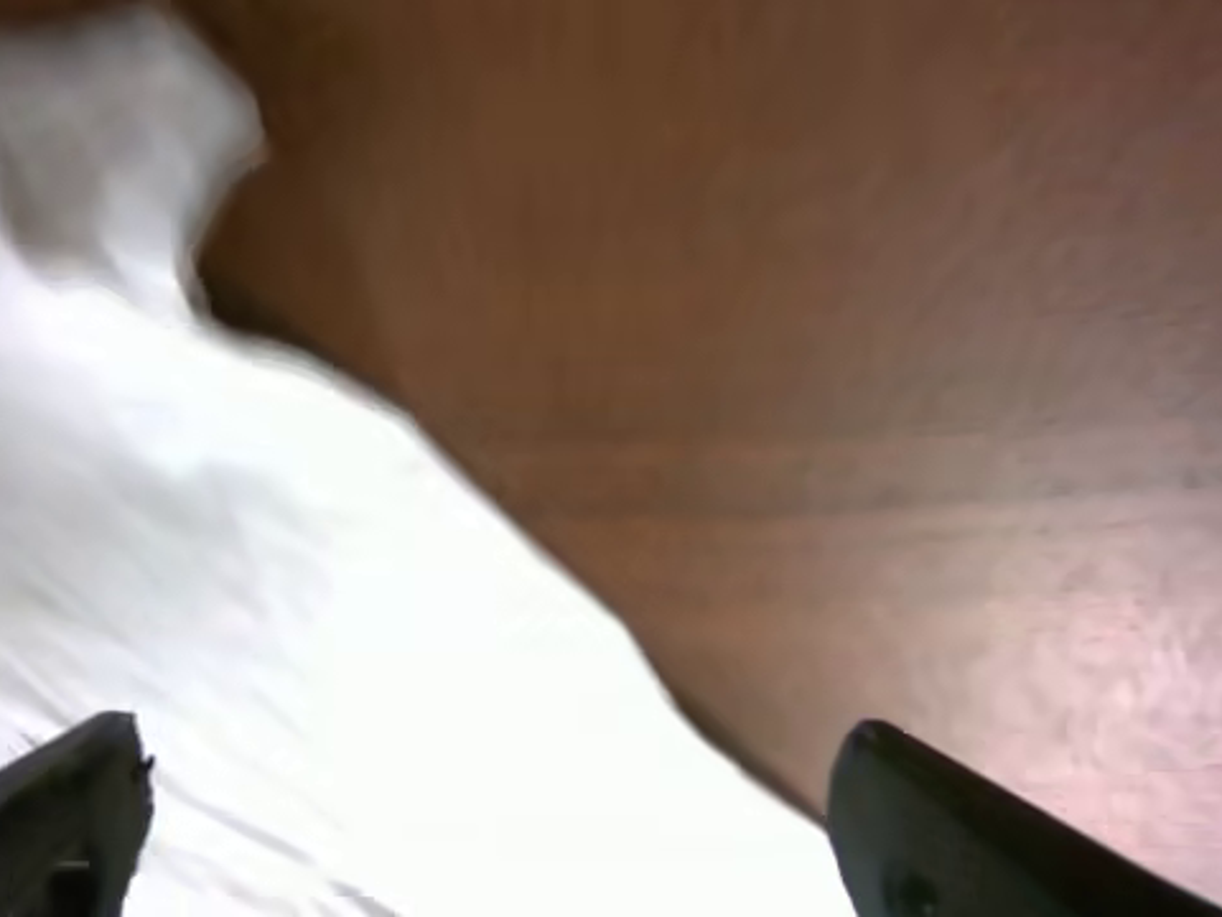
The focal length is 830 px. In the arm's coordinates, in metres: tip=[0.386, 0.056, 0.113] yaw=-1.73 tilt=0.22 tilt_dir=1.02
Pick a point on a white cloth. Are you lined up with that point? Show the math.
White cloth: at (166, 536)
Where the gripper would land: (593, 432)
Error right in the picture ≈ -0.127 m
Error up in the picture ≈ -0.042 m
Picture right, in the arm's axes = (cos(yaw), sin(yaw)) = (cos(-1.73), sin(-1.73)) = (-0.159, -0.987)
Picture up, in the arm's axes = (-sin(yaw), cos(yaw)) = (0.987, -0.159)
Move = error right × picture right + error up × picture up = -0.127 × (-0.159, -0.987) + (-0.042) × (0.987, -0.159) = (-0.021, 0.132) m
Goal = tip + move = (0.386, 0.056) + (-0.021, 0.132) = (0.365, 0.188) m
Length of the move = √((-0.021)² + 0.132²) = 0.134 m
Lined up (within 0.02 m)? 0.134 ≥ 0.02, so no
